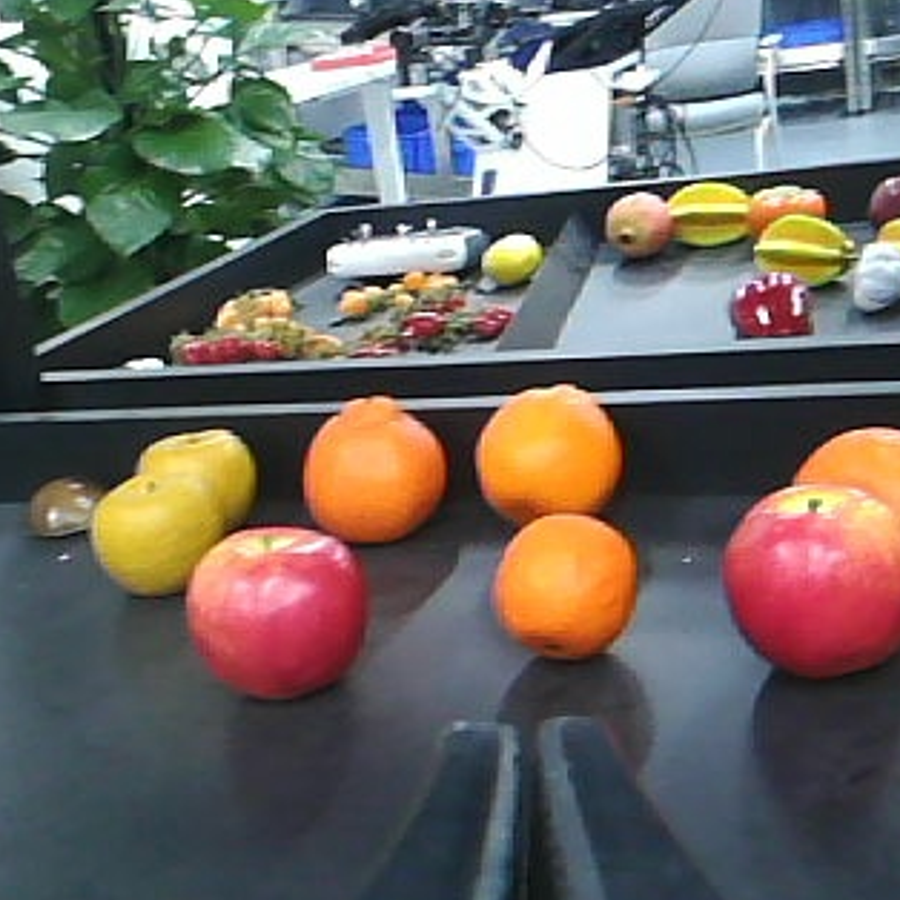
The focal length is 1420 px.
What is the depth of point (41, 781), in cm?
71.7
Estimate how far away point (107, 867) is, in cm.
63.8
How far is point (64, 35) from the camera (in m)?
2.60
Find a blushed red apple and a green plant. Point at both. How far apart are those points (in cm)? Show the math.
Blushed red apple: pixel (276, 603), depth ≈ 72.8 cm
Green plant: pixel (150, 147), depth ≈ 247.8 cm
Difference across the image ≈ 81.7 cm
Depth difference = 247.8 - 72.8 = 175.0 cm
Distance = √(difference across the image² + depth difference²) = √(81.7² + 175.0²) = 193.1 cm
